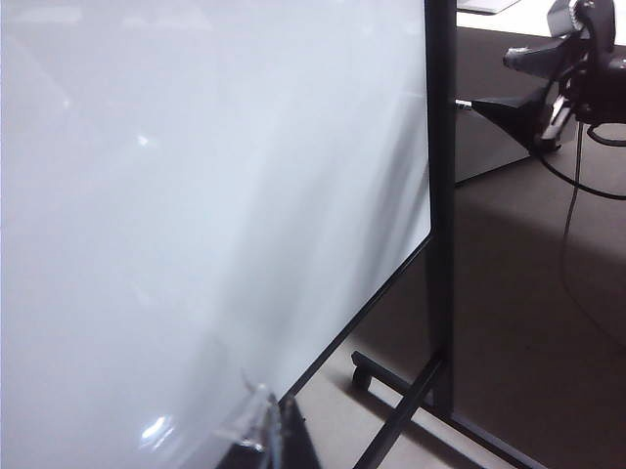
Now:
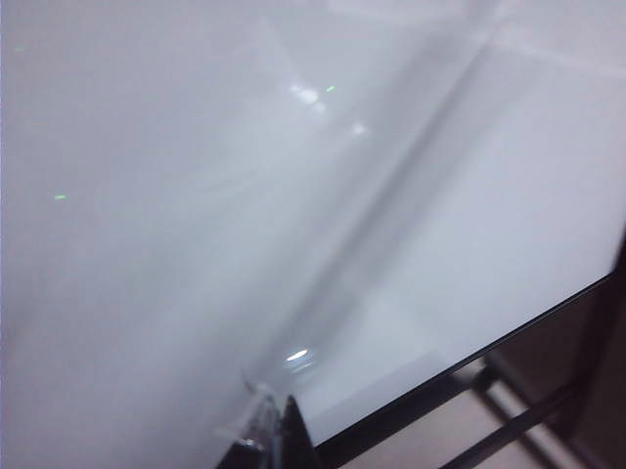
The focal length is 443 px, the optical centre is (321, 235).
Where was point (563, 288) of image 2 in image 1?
[382, 263]
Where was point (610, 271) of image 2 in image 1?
[427, 231]
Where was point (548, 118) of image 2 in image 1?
[270, 47]
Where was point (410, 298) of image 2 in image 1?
[164, 337]
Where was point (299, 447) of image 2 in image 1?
on the gripper
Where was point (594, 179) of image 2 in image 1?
[367, 127]
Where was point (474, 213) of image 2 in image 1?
[216, 194]
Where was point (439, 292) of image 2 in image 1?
[212, 315]
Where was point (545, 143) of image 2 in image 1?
[281, 83]
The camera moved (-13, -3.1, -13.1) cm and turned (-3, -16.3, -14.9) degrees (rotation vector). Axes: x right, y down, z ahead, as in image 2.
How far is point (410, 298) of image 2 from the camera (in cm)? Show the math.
Same point in image 1: (164, 337)
Lens distortion: small
With the camera's turn undone = (164, 337) rotated by (3, 16.3, 14.9) degrees = (279, 283)
Parallax in x = 279 - 410 = -131 px
Pixels from centre = 279 - 321 = -42 px
Depth = (focal length · move right - pixels from centre · move ahead) / parallax = (443 · (-13) - (-42) · (-13.1)) / (-131) = (-5759 - 550.2) / (-131) = -6309.2 / (-131) = 48.2 cm
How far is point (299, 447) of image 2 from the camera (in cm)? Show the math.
Same point in image 1: it moves with the camera, so can't triangulate
Estimated depth ≈ 8.0 cm
